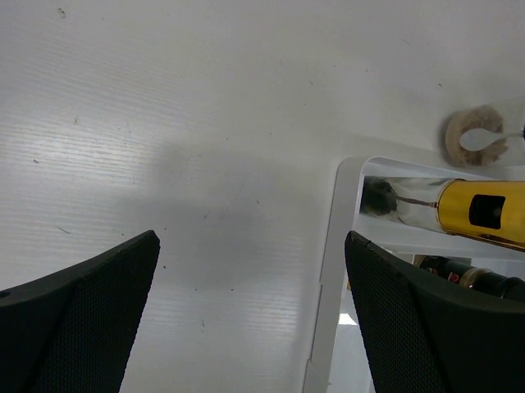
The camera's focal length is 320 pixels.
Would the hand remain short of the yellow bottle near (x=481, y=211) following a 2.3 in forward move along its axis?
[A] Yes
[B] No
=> [B]
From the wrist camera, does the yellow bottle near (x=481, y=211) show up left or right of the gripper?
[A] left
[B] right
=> [B]
